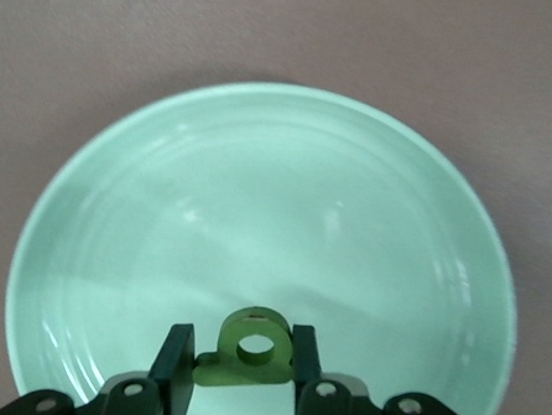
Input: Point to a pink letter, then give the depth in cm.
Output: This photo doesn't show any pink letter.
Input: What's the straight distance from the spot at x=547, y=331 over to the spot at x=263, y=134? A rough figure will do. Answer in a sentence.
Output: The distance separating the spot at x=547, y=331 and the spot at x=263, y=134 is roughly 16 cm.
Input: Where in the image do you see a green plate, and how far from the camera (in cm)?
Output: x=120, y=208, 19 cm
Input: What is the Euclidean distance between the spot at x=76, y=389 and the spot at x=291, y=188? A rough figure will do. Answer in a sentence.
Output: In the real scene, the spot at x=76, y=389 and the spot at x=291, y=188 are separated by 13 cm, point to point.
